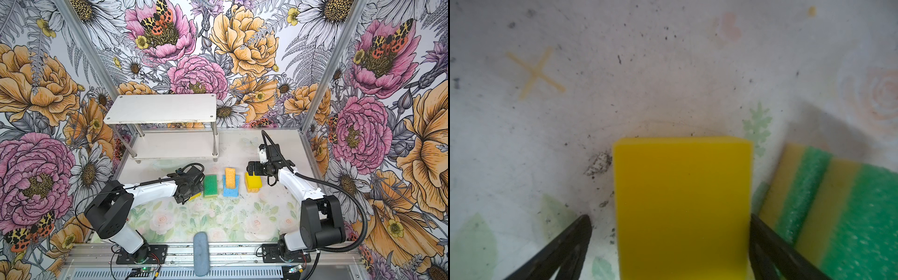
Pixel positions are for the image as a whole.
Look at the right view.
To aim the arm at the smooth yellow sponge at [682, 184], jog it 8 mm right and 32 mm up.
